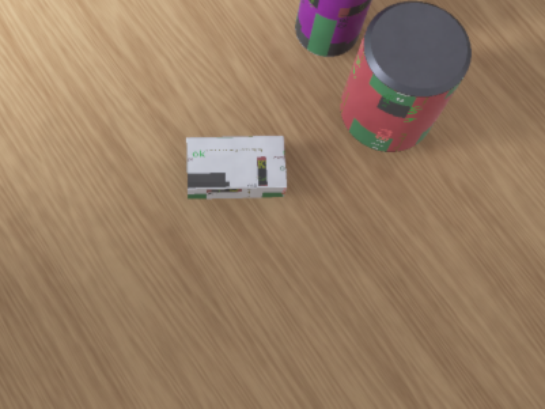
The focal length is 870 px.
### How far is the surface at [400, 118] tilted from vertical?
About 0 degrees.

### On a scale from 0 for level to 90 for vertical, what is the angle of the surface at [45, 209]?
About 0 degrees.

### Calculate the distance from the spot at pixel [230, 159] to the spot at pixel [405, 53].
About 15 centimeters.

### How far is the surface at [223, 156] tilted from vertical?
About 90 degrees.

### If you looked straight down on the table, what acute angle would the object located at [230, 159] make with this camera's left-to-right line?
About 3 degrees.

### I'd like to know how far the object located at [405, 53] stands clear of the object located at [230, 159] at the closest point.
About 5 centimeters.

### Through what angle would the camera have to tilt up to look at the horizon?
About 71 degrees.

